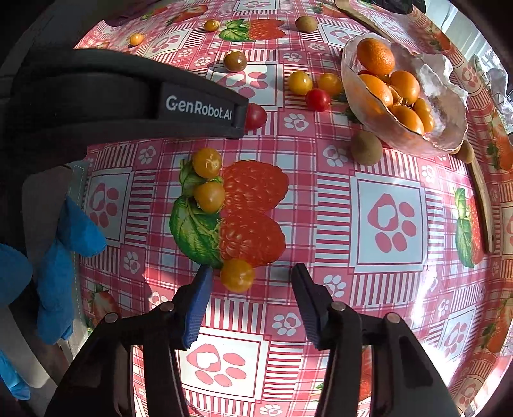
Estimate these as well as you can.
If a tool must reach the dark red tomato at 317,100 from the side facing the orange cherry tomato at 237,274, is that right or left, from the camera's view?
Left
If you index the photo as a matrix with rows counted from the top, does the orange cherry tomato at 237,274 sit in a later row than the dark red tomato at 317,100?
Yes
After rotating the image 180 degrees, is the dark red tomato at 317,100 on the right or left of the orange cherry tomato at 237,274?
Left
